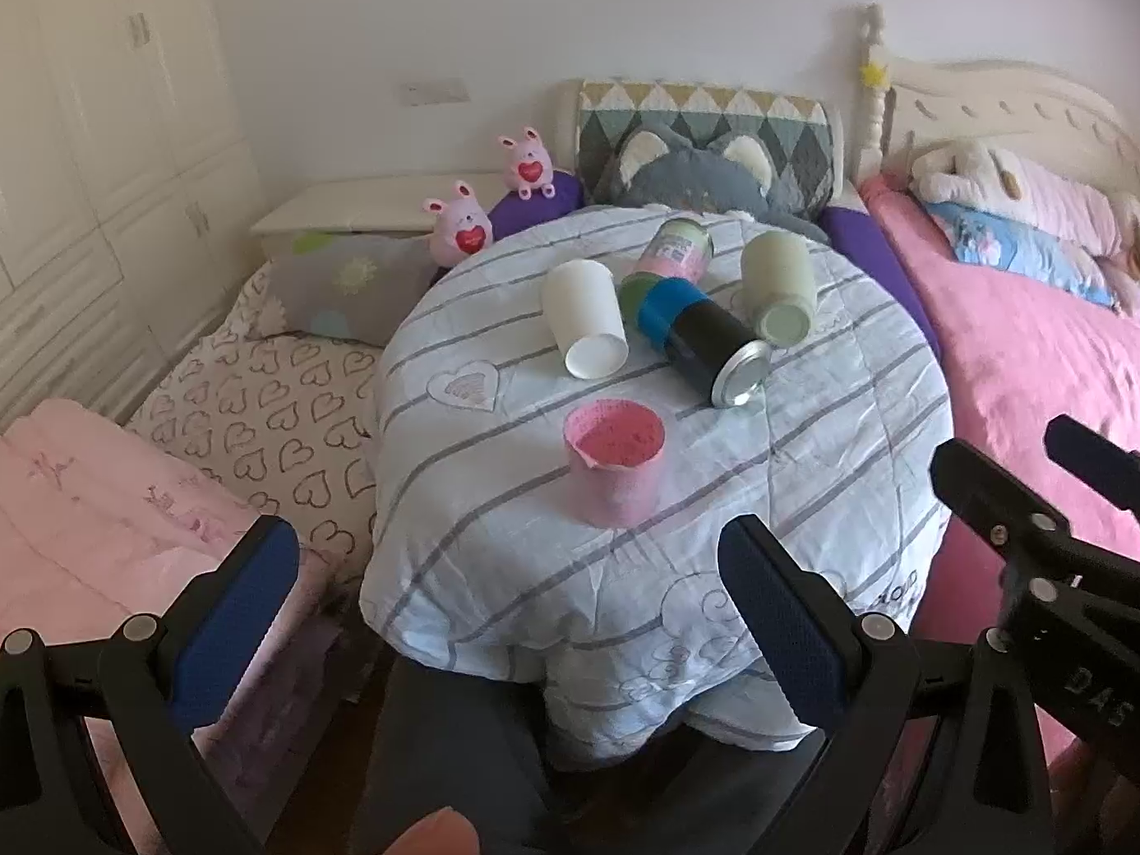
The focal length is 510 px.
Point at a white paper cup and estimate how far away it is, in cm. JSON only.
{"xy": [582, 312], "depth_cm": 40.9}
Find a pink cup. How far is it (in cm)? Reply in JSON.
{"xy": [614, 439], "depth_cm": 31.6}
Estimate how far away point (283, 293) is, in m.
1.341
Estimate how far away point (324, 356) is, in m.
1.247
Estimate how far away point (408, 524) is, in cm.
38.0
